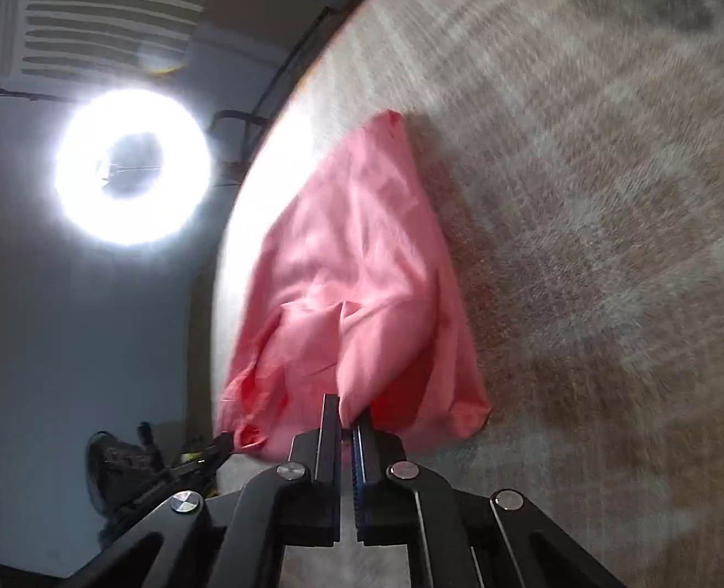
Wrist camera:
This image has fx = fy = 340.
> From the camera, how far is the point at (583,374)? (in cm)
The point at (583,374) sits about 10.0 cm away.
> Now determine: the point at (462,169) or the point at (238,124), which is farther from the camera?
The point at (238,124) is deeper.
> The point at (238,124) and the point at (586,137): distance? (in cm)
Best guess: 122.3 cm.
> In terms of distance to the camera, which is greater: the point at (620,352) or the point at (241,519)?
I'd go with the point at (620,352).
